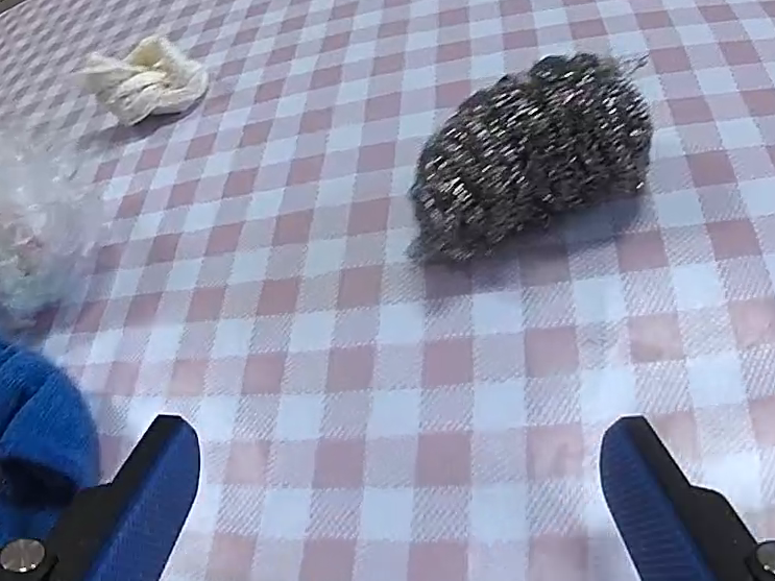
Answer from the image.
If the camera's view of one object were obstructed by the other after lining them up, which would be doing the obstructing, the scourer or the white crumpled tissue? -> the scourer
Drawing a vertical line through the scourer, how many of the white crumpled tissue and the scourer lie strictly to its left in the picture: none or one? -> one
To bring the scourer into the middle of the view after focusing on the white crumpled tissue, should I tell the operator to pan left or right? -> right
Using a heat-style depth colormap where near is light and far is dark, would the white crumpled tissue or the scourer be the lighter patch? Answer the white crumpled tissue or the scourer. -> the scourer
